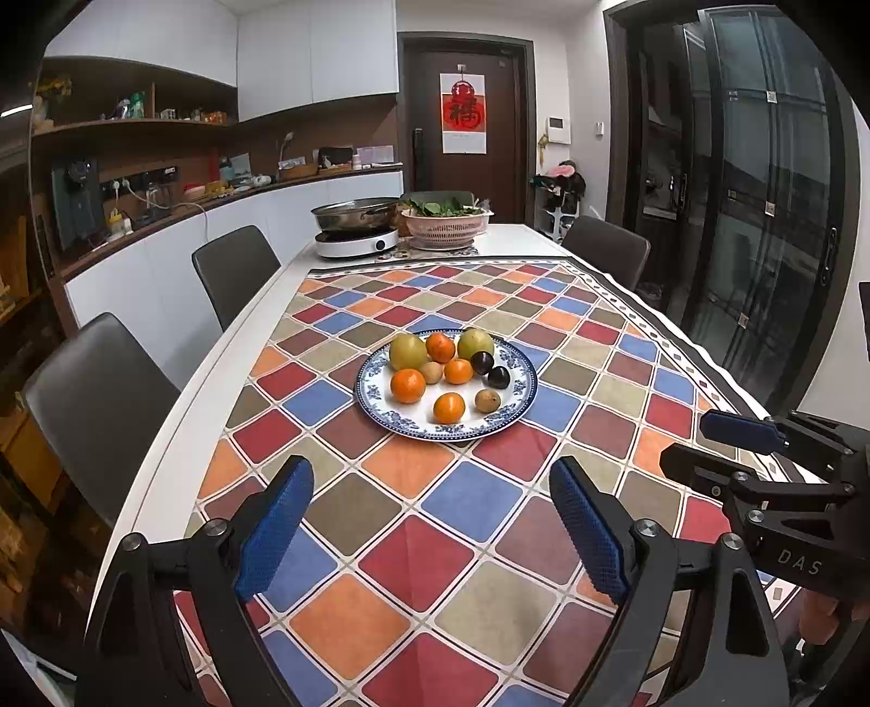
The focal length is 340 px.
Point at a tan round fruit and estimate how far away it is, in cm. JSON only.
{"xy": [430, 369], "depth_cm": 39.9}
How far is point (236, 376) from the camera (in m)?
0.441
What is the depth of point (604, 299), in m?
0.626
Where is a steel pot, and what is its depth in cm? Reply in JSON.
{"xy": [360, 214], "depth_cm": 80.0}
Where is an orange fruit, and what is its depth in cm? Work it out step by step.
Position in the image: (406, 384)
Endpoints: (390, 386), (425, 386)
Apparent size = 425 − 390 = 35 px
Actual size ≈ 3.8 cm
Depth = focal length × actual size / apparent size = 340 × 3.8 / 35 = 36.9 cm
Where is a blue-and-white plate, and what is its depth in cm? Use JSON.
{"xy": [412, 421], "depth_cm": 34.8}
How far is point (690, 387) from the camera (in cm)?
38.3
